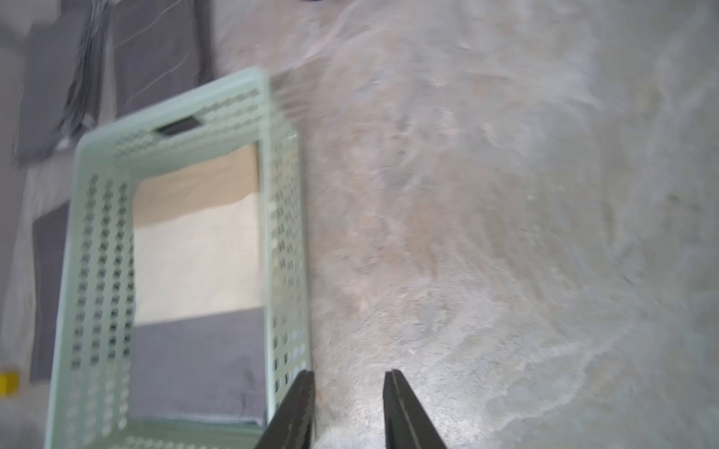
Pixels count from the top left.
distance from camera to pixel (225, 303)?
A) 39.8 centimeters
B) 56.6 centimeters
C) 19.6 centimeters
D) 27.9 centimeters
D

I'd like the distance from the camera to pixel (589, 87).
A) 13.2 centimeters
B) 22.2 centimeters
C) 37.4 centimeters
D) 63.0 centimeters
B

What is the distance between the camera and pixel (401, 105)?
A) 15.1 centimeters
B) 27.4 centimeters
B

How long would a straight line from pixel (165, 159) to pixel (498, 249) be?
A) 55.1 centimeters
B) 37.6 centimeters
B

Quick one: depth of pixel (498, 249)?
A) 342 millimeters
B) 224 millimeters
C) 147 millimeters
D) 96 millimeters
B

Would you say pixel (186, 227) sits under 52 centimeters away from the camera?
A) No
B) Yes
B

